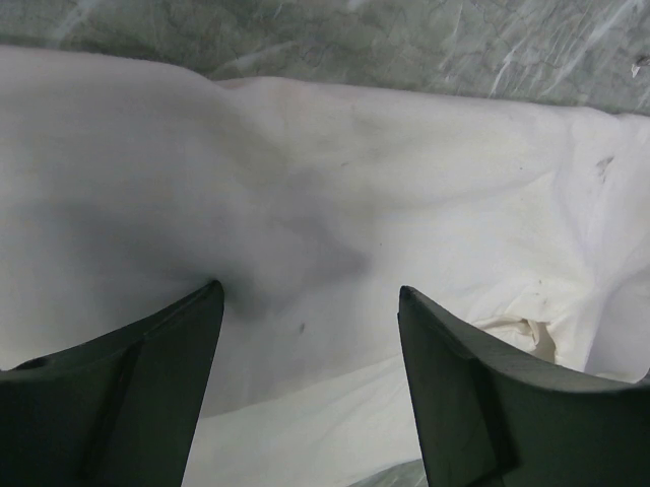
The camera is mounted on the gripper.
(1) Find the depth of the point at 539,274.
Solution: approx. 9.7 in
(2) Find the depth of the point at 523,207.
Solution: approx. 8.6 in
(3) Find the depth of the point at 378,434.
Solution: approx. 9.7 in
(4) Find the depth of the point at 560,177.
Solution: approx. 8.7 in
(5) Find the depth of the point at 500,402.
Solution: approx. 2.5 in
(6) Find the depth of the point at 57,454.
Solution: approx. 2.5 in
